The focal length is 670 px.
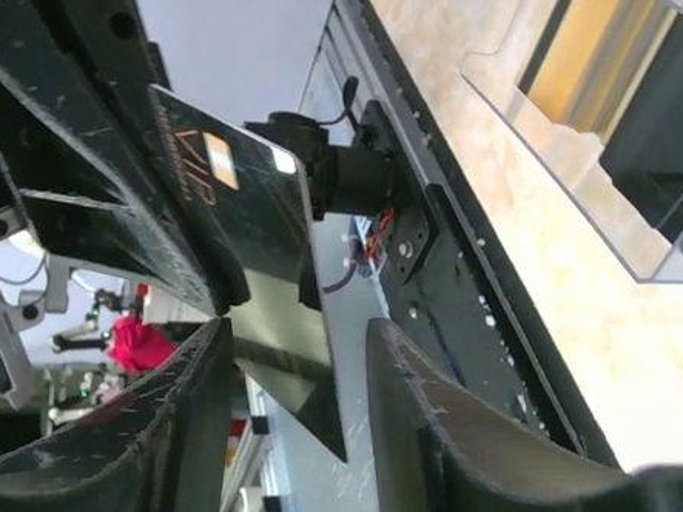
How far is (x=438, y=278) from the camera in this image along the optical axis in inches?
21.27

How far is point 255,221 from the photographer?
0.463 feet

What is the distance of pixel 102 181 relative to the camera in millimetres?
182

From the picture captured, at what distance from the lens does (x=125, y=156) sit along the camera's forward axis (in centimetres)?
16.8

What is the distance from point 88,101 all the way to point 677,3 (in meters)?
0.262

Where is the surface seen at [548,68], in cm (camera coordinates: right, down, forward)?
(11.8, -10.8, 38.3)

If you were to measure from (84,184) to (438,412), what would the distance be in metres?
0.137

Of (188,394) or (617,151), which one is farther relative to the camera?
(617,151)

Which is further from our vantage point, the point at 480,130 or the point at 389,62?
the point at 389,62

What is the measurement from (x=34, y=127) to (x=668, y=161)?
261mm

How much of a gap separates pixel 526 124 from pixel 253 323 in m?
0.334

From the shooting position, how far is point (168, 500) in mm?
80

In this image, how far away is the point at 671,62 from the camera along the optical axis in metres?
0.305

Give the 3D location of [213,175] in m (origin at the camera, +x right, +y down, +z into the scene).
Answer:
(-0.028, -0.018, 0.145)

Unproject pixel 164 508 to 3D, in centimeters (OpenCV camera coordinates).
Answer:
(-2.1, 2.9, 7.8)

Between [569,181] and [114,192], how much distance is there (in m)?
0.303

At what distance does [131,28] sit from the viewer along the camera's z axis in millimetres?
182

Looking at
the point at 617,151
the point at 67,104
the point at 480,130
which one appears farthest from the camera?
the point at 480,130

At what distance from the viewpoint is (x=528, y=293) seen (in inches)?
17.32

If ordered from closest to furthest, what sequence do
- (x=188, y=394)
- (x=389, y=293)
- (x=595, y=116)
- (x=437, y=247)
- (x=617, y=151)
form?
(x=188, y=394) → (x=617, y=151) → (x=595, y=116) → (x=437, y=247) → (x=389, y=293)

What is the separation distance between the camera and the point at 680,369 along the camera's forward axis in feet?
1.067

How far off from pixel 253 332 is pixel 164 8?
2.326ft

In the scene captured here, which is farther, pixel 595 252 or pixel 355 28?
pixel 355 28
